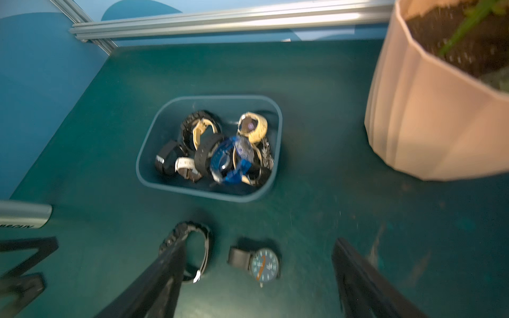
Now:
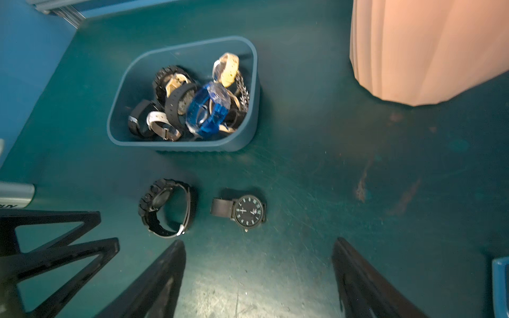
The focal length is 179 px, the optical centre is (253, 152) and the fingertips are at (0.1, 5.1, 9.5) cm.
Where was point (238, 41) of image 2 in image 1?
[265, 101]
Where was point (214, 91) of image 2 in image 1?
[241, 146]
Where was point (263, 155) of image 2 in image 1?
[280, 207]
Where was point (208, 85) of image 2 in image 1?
[236, 140]
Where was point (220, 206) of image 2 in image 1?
[238, 257]
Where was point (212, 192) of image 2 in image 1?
[229, 238]
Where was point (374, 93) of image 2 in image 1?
[387, 162]
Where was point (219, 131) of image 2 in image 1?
[241, 181]
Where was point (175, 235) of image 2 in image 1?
[192, 281]
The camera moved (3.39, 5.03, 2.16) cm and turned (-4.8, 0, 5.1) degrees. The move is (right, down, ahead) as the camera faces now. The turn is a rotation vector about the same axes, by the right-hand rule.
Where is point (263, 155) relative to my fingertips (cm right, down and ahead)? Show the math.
In image 1: (280, 207)
Lens distortion: small, but non-square pixels can throw off triangulation
Estimated depth ≈ 27.2 cm
Right of the camera = (x − centre x) × depth / focal length = (263 − 253) × 27.2 / 179 = 1.5 cm
Down from the camera = (y − centre y) × depth / focal length = (155 − 152) × 27.2 / 179 = 0.5 cm
Offset = (right, down, depth) − fingertips = (1.5, 0.5, 27.2) − (0.1, 5.1, 9.5) = (1.4, -4.6, 17.7) cm
Between the fingers? no
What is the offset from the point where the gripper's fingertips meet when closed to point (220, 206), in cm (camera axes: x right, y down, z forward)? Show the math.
In image 1: (238, 257)
Lens distortion: small, but non-square pixels can throw off triangulation
Estimated depth ≈ 24.4 cm
Right of the camera ≈ -4.5 cm
Down from the camera ≈ 6.9 cm
Offset = (right, down, depth) − fingertips = (-4.5, 6.9, 24.4) − (0.1, 5.1, 9.5) = (-4.6, 1.8, 14.9) cm
Between the fingers? no
